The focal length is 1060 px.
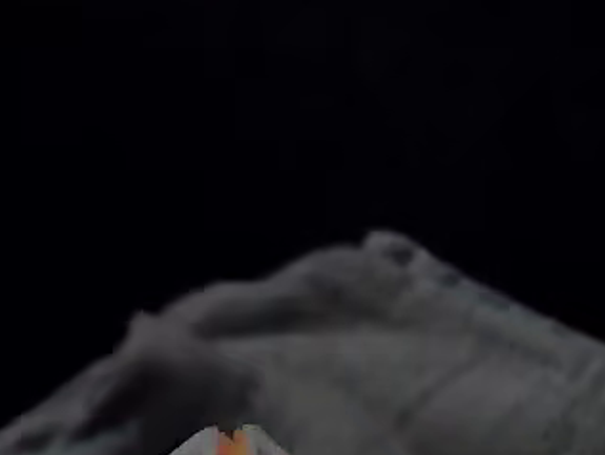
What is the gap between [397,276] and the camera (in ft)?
0.82

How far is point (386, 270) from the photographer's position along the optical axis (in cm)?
25.3

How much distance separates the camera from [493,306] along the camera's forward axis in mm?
235

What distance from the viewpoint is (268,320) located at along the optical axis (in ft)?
0.84

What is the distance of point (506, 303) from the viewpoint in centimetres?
23.5

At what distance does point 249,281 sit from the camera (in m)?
0.27
